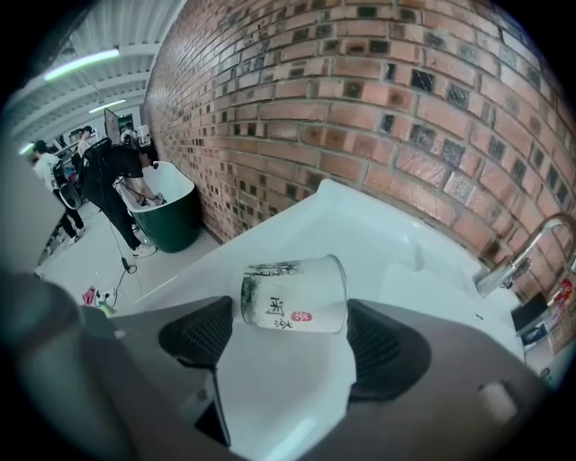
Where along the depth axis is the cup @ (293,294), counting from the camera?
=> Measured from the camera, the cup @ (293,294) is 0.085 meters away.
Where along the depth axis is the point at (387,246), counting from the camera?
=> Measured from the camera, the point at (387,246) is 0.240 meters away.
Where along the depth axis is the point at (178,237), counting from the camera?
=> Measured from the camera, the point at (178,237) is 0.965 meters away.
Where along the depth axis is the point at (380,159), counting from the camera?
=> Measured from the camera, the point at (380,159) is 0.253 meters away.
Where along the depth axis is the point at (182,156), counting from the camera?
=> Measured from the camera, the point at (182,156) is 0.985 meters away.
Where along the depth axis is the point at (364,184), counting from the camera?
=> Measured from the camera, the point at (364,184) is 0.300 meters away.
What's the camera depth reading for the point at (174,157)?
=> From where the picture was taken, the point at (174,157) is about 1.182 meters away.
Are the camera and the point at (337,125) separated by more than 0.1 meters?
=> Yes
